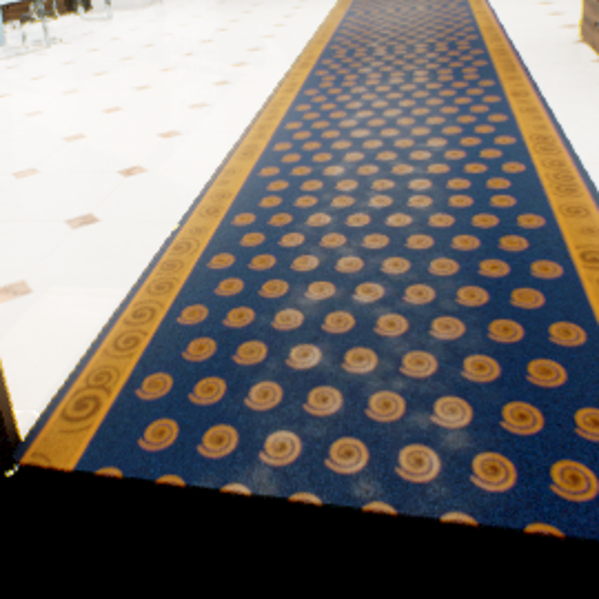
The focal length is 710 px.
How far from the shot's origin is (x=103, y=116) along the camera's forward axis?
17.9ft

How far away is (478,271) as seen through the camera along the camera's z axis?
2897 millimetres

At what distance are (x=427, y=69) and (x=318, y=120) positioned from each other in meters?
1.52

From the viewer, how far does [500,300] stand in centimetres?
271

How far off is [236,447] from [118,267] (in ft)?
4.33

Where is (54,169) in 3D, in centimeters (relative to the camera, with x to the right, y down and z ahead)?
(-160, -83, 435)

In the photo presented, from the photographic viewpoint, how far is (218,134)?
4.77m

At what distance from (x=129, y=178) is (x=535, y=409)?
273 cm

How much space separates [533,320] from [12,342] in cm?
186

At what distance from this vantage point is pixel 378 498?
191 centimetres

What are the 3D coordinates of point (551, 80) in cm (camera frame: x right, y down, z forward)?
(174, -157, 529)

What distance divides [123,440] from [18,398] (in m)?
0.46

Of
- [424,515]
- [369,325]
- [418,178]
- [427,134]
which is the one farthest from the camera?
[427,134]

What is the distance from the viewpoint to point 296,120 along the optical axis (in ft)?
16.0

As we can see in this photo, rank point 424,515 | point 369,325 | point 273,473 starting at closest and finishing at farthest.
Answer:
1. point 424,515
2. point 273,473
3. point 369,325

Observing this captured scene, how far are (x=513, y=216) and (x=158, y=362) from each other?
5.79ft

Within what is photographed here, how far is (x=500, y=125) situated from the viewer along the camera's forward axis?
446 centimetres

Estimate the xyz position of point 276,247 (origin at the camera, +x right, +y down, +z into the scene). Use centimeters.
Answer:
(-12, -24, 317)

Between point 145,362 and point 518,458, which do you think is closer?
point 518,458

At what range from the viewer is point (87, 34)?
968 centimetres

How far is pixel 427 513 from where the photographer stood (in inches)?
73.5

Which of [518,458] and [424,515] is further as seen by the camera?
[518,458]
